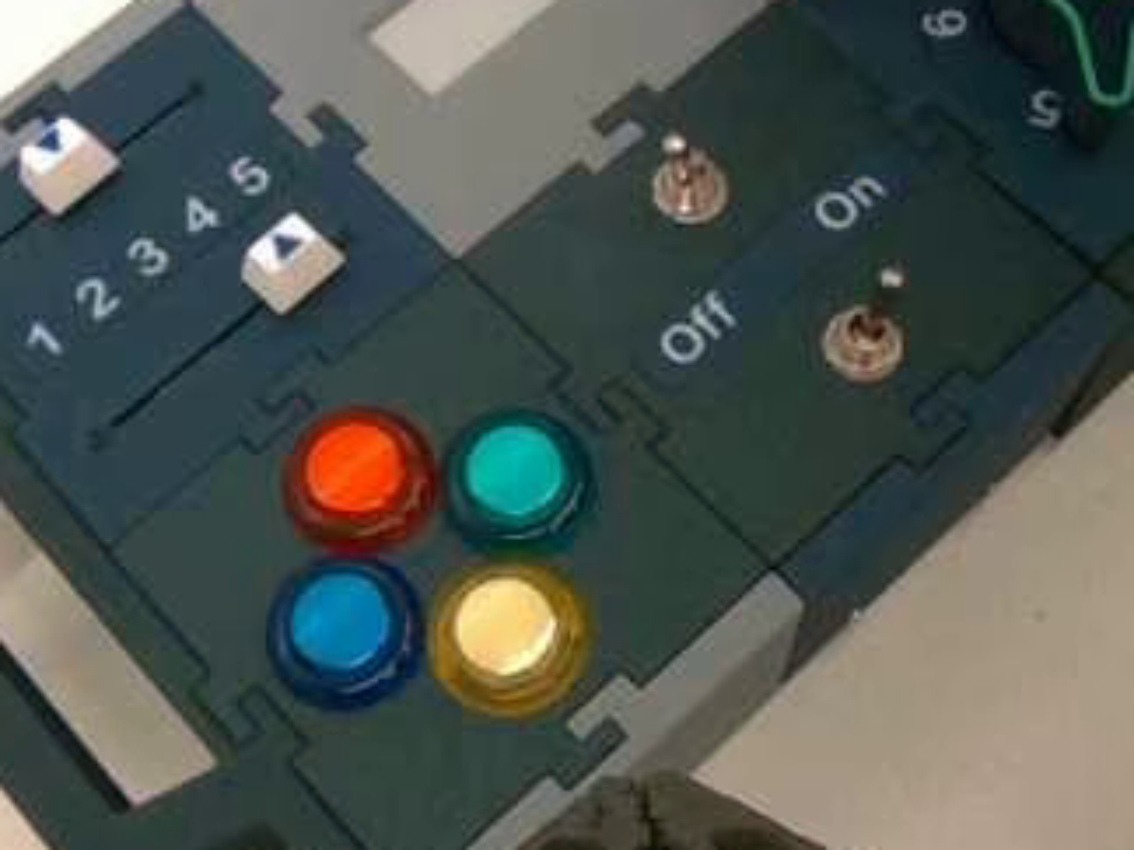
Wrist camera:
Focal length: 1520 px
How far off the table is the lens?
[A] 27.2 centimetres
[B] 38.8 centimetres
[B] 38.8 centimetres
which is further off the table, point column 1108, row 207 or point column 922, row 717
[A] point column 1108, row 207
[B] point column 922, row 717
[A] point column 1108, row 207
